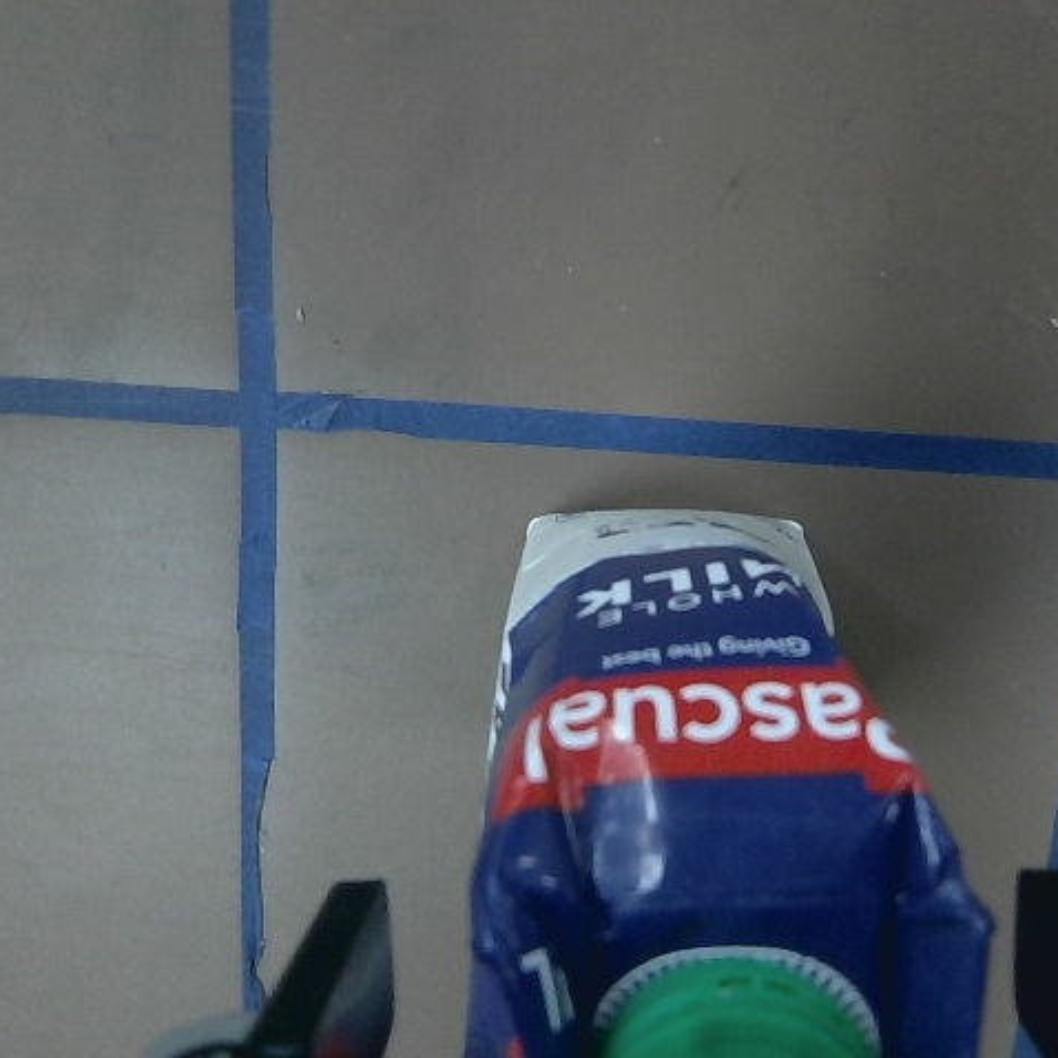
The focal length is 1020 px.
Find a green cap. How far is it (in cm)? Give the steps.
Position in the image: (760, 1001)
Edges: (614, 1003), (864, 1003)
Span in pixels = 864 - 614 = 250 px
True span ≈ 2.7 cm
Depth = focal length × true span / span in pixels = 1020 × 2.7 / 250 = 11.0 cm
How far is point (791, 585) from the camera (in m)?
0.147
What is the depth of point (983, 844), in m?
0.301
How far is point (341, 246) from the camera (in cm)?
26.7
